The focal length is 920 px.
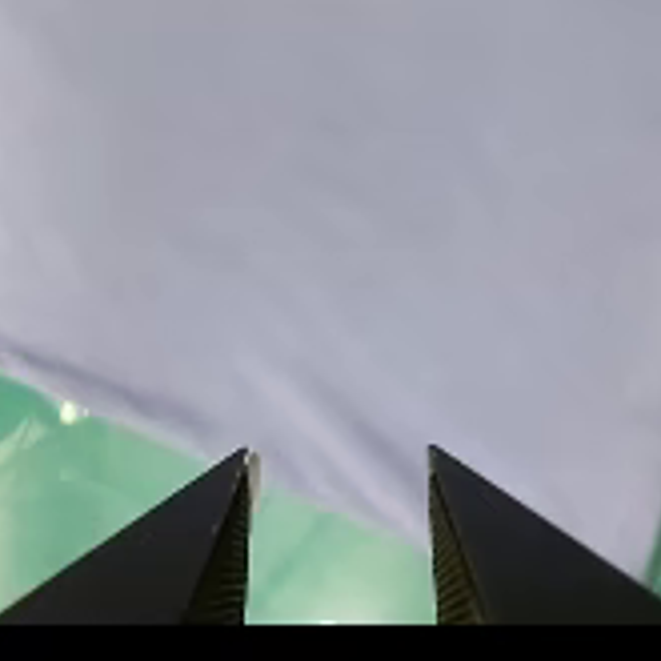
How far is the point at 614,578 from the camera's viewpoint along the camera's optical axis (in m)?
0.117

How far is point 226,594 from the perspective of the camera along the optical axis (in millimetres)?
142

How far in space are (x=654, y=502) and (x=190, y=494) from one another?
213 millimetres

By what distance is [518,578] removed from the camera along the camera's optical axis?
0.119m

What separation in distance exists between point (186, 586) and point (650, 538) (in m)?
0.236

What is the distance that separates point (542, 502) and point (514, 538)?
205 mm

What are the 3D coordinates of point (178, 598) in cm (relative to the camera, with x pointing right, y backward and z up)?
(-1.9, -11.3, -3.3)

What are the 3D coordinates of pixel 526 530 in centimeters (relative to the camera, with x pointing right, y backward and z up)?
(2.8, -13.2, -2.9)

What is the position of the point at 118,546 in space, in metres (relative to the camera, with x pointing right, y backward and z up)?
(-0.028, -0.121, -0.029)

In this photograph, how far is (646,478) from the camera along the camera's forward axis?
307mm

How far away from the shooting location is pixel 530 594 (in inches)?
4.50

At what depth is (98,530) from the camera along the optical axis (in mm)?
423

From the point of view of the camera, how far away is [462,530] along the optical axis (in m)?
0.137

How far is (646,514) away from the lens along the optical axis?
31.0cm

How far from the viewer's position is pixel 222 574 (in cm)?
13.8
